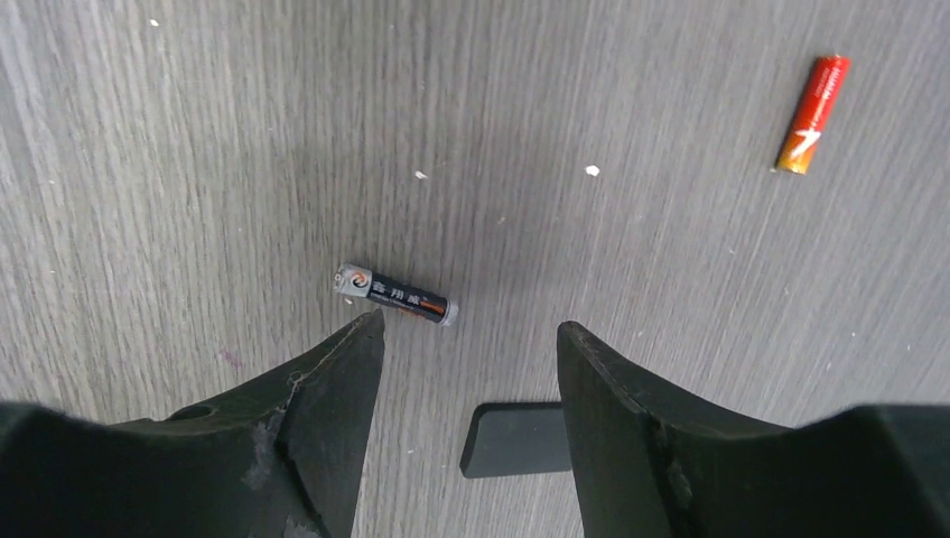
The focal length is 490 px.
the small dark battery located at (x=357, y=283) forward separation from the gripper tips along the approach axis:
1.4 centimeters
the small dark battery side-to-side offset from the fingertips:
left 3.6 centimeters
